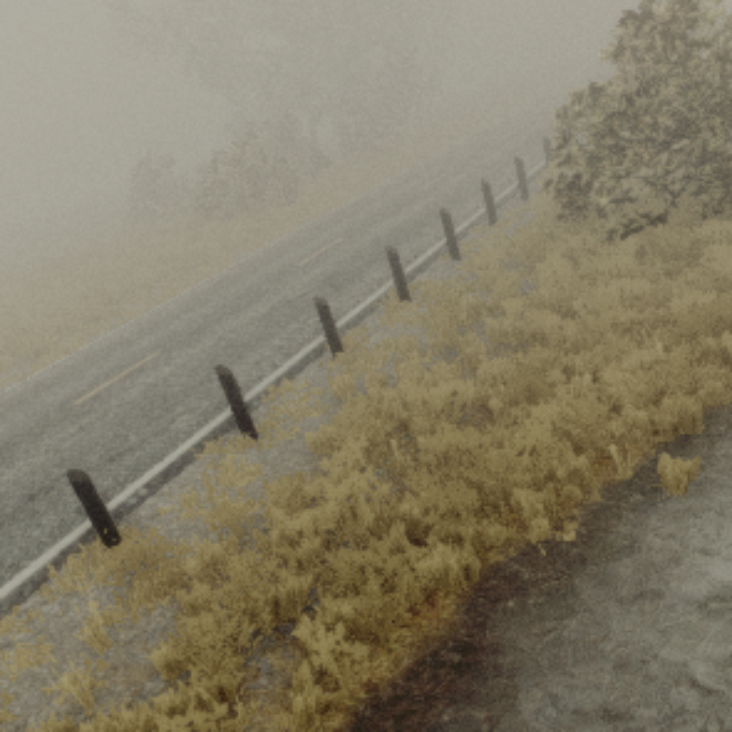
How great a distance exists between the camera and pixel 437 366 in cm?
1022

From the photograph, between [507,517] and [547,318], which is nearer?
[507,517]

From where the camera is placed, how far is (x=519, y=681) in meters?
5.29

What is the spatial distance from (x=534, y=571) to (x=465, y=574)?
59cm

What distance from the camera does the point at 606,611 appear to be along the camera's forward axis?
572 centimetres

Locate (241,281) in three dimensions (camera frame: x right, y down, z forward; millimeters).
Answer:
(-2887, -1856, 19862)

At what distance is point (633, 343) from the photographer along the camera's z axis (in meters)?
9.45

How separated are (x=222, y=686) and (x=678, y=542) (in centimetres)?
383

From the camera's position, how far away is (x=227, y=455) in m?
9.82

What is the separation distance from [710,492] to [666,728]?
276cm

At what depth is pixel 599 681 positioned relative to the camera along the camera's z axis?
5.09 meters

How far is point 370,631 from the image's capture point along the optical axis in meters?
6.16

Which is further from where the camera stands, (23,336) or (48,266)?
(48,266)

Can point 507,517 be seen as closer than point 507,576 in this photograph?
No

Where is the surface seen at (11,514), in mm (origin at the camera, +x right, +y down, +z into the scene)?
(-4318, 1890, 9945)

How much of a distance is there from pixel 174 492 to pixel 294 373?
11.2 feet

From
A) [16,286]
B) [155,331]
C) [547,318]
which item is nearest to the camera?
[547,318]

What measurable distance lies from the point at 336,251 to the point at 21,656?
46.1ft

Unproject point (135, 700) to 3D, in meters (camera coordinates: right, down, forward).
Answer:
(-1.81, 2.65, 6.06)

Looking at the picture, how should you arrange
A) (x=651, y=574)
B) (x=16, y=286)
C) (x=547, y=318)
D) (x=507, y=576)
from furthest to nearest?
1. (x=16, y=286)
2. (x=547, y=318)
3. (x=507, y=576)
4. (x=651, y=574)

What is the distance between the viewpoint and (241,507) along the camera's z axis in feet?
26.2
